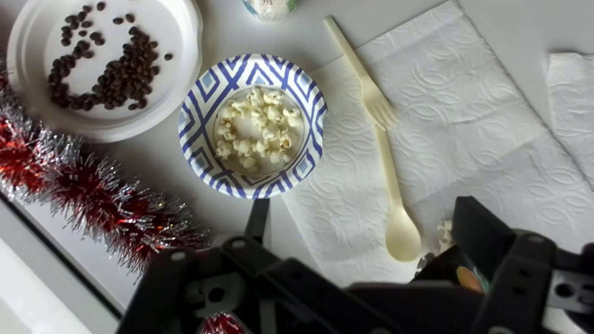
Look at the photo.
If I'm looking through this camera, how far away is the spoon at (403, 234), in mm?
340 mm.

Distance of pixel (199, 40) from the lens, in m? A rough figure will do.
0.38 m.

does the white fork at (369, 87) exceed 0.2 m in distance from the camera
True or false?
True.

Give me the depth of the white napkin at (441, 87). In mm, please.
372 mm.

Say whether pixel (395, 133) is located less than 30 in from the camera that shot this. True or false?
True.

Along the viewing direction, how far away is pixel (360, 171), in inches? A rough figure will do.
14 in.

